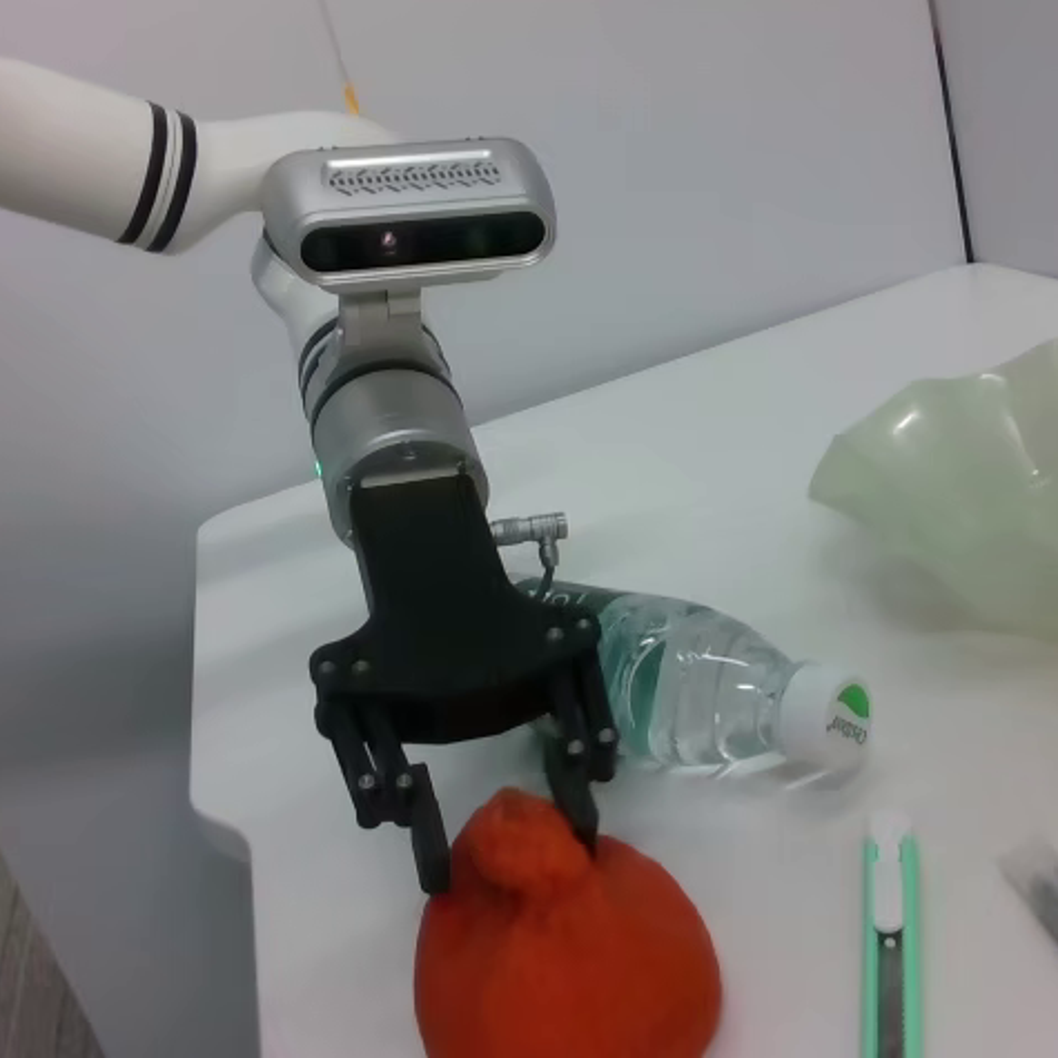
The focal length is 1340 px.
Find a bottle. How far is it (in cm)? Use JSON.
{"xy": [704, 691], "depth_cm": 46.4}
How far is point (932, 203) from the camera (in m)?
0.998
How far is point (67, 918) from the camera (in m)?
1.009
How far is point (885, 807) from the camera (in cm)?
44.1
